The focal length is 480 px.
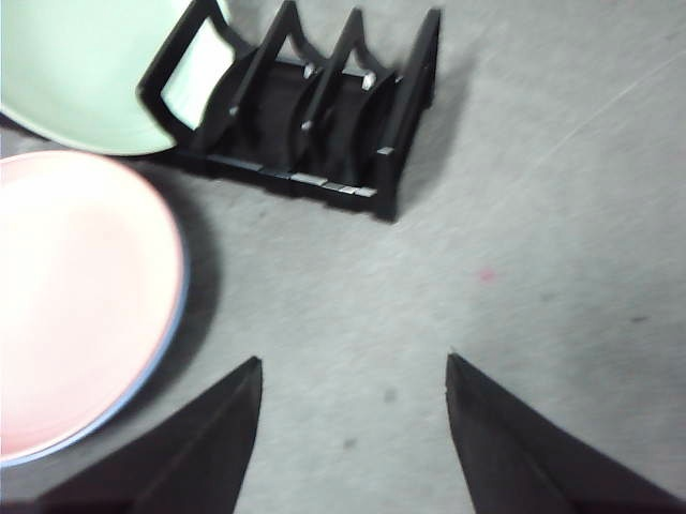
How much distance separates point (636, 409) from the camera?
26.7 centimetres

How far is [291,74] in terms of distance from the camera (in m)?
0.387

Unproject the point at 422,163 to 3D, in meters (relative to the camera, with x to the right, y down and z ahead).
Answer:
(0.052, -0.067, 0.350)

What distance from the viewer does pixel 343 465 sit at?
270mm

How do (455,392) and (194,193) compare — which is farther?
(194,193)

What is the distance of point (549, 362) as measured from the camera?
283 millimetres

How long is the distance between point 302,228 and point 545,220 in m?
0.163

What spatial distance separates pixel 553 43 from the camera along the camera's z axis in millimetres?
388

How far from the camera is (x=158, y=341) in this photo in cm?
27.8

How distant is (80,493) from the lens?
0.068 meters

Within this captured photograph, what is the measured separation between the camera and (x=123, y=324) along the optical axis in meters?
0.310

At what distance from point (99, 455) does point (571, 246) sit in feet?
1.032

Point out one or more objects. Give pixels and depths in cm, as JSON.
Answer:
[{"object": "pink plate", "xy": [75, 289], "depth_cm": 32.5}]

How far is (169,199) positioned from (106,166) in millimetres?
49

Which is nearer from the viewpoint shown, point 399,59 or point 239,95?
point 239,95

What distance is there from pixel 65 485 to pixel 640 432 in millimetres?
282

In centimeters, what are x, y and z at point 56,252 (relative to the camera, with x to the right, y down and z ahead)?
(-20.6, -0.2, 33.8)
